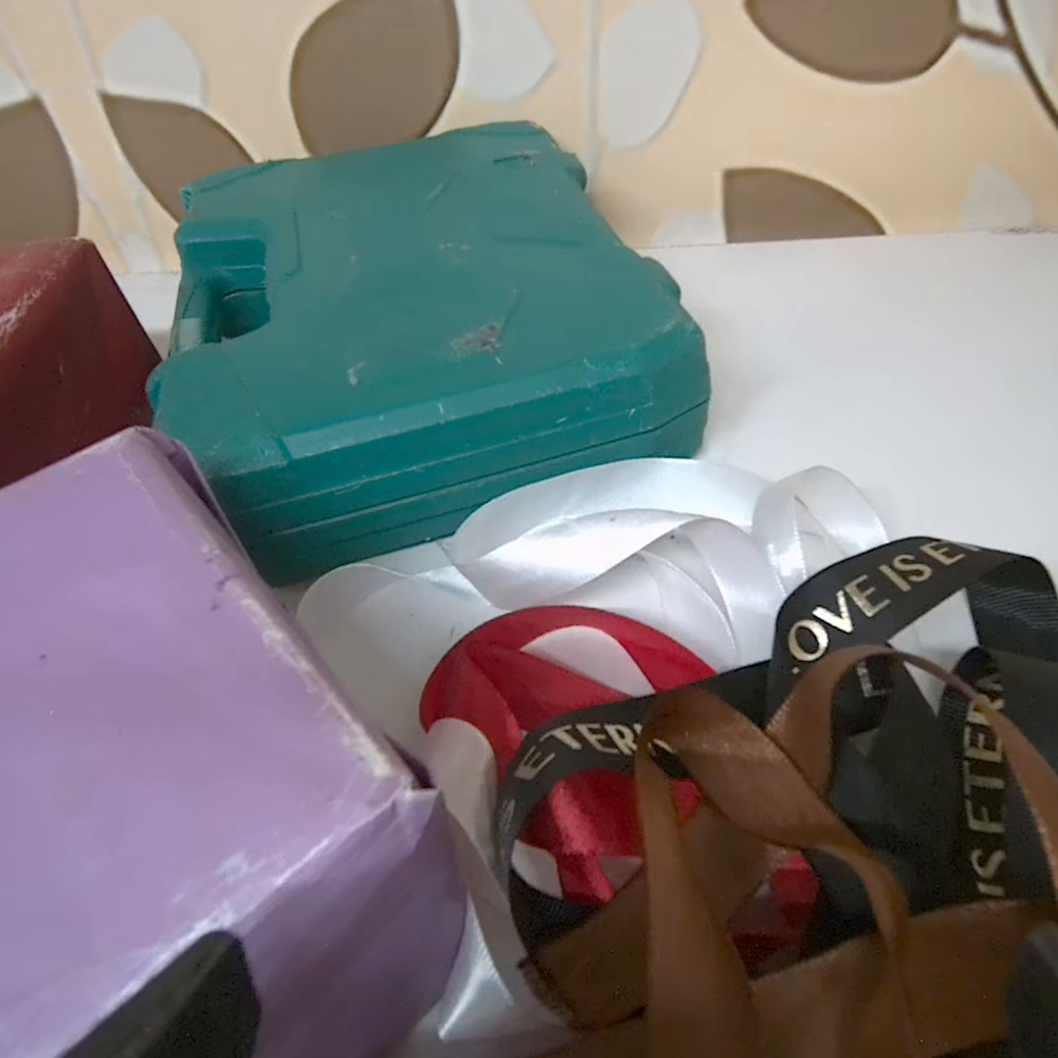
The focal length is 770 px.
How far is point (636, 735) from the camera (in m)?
0.182
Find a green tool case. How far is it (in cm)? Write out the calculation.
Location: (430, 341)
Endpoints: (154, 409), (644, 258)
Span in pixels = sqrt((644 - 154)^2 + (409 - 258)^2) = 513 px
Physical span: about 18.2 cm
Distance = focal length * physical span / span in pixels = 770 * 18.2 / 513 = 27.3 cm
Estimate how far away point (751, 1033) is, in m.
0.131
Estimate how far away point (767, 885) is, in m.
0.162
